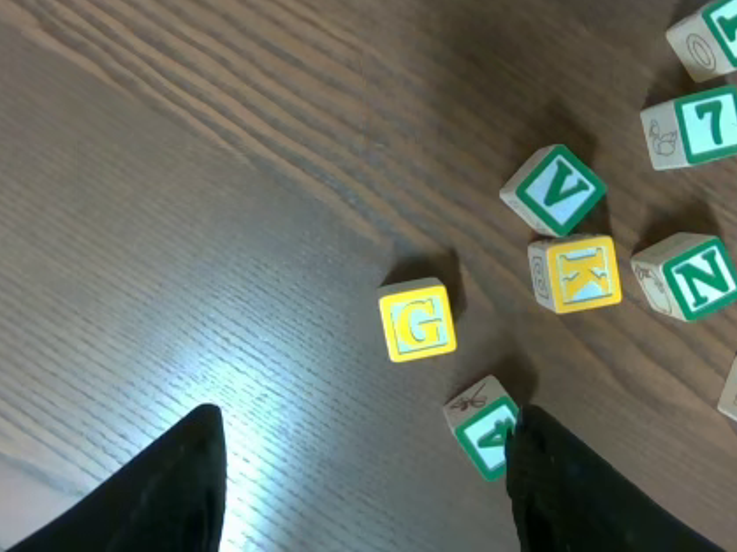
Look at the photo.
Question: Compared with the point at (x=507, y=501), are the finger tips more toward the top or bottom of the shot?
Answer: Top.

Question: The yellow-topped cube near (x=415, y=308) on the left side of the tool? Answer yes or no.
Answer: No.

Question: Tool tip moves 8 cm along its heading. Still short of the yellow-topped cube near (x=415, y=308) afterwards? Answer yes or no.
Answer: Yes.

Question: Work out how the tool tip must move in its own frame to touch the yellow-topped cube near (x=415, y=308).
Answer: Right by 2.4 cm, down by 6.7 cm, forward by 14.1 cm.

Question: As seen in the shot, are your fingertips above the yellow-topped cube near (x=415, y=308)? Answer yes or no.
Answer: No.

